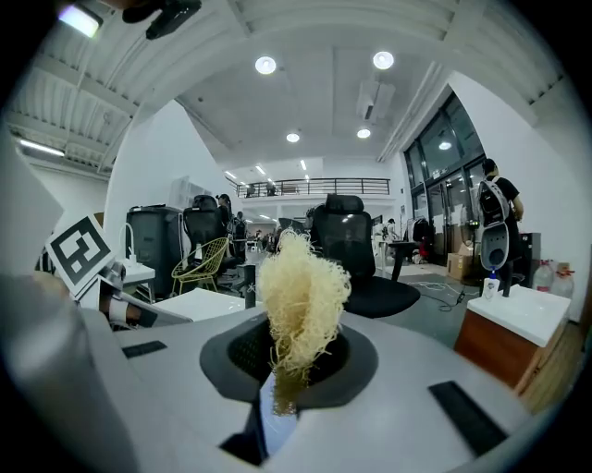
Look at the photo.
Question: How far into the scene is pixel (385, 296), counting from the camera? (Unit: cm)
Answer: 64.0 cm

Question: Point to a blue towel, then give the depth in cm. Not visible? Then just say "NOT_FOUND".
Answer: NOT_FOUND

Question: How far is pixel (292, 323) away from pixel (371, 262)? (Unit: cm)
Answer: 111.9 cm

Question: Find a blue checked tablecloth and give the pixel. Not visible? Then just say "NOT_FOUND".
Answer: NOT_FOUND

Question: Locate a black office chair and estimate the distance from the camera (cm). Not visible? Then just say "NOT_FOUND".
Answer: (348, 231), 106.6 cm

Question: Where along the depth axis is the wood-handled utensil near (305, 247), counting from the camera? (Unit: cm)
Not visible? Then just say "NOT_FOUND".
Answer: NOT_FOUND

